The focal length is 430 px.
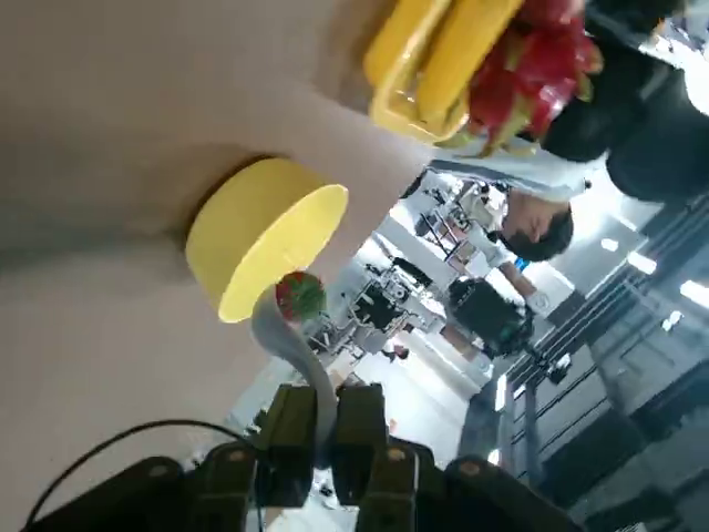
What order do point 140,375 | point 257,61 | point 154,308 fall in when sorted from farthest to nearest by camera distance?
point 140,375 → point 154,308 → point 257,61

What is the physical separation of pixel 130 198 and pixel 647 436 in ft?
18.44

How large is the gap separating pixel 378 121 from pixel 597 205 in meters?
6.62

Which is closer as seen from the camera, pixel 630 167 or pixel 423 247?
pixel 630 167

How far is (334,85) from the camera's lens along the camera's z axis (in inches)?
10.90

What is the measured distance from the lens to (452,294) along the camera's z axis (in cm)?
220.3

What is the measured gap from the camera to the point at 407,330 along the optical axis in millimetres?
7114

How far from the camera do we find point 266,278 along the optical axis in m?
0.33

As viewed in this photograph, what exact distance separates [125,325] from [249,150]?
14.4 cm

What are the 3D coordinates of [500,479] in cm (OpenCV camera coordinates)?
(3.2, 4.7, 9.6)

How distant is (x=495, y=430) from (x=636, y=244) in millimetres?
3300

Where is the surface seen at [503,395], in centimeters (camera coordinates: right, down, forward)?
(229.9, 196.8, 674.4)

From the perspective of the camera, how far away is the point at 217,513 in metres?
0.08

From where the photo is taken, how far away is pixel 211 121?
0.21m

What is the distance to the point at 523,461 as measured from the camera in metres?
5.54

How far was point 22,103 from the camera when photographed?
0.14 meters

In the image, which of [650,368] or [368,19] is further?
[650,368]

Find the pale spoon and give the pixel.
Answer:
(290, 345)
